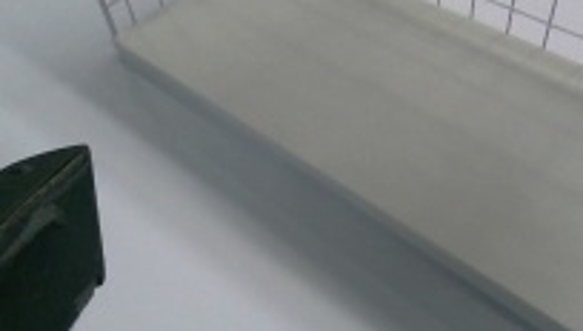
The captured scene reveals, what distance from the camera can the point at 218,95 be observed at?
1.203 feet

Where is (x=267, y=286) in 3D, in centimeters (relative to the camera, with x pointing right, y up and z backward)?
(-1.1, -5.8, -30.2)

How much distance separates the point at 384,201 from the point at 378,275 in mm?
36

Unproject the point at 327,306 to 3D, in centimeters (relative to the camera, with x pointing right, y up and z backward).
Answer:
(1.7, -6.5, -29.2)

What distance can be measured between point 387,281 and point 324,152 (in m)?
0.076

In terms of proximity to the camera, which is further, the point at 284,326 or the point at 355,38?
the point at 355,38

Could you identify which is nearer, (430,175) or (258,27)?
(430,175)

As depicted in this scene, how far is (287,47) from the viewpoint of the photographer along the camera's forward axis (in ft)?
1.271

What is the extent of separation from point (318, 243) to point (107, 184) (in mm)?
127

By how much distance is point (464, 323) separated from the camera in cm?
27.8

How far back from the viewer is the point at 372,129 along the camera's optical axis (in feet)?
1.103

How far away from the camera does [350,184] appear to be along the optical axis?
12.40 inches

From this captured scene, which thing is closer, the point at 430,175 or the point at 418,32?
the point at 430,175

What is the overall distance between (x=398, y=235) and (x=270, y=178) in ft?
0.262

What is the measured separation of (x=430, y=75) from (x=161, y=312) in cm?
19.6

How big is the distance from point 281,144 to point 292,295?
0.274 feet

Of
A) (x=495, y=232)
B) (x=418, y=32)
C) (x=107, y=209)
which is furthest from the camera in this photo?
(x=418, y=32)

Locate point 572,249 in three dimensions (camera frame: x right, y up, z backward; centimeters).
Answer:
(12.8, -3.8, -27.7)

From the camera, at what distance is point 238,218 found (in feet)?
1.078

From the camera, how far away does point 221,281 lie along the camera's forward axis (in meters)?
0.307

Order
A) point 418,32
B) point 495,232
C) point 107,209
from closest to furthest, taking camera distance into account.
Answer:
1. point 495,232
2. point 107,209
3. point 418,32

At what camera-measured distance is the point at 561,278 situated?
0.269 meters

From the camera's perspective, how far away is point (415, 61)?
14.45 inches
